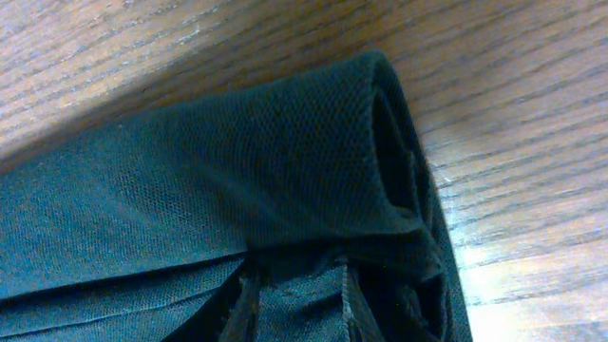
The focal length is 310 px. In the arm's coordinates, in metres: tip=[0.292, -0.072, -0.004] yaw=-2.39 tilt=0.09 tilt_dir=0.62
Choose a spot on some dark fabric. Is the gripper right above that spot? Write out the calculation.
Dark fabric: at (271, 175)
Where the gripper would land: (300, 282)
Gap right in the picture ≈ -0.008 m
Gap up in the picture ≈ 0.037 m
Picture right, in the arm's axes = (cos(yaw), sin(yaw)) = (cos(-2.39), sin(-2.39)) = (-0.731, -0.683)
Picture up, in the arm's axes = (-sin(yaw), cos(yaw)) = (0.683, -0.731)
Move = gap right × picture right + gap up × picture up = -0.008 × (-0.731, -0.683) + 0.037 × (0.683, -0.731) = (0.031, -0.022) m
Target = tip + move = (0.292, -0.072) + (0.031, -0.022) = (0.323, -0.094) m
Distance to move = √(0.031² + (-0.022)²) = 0.038 m
Lined up (within 0.02 m)? 0.038 ≥ 0.02, so no
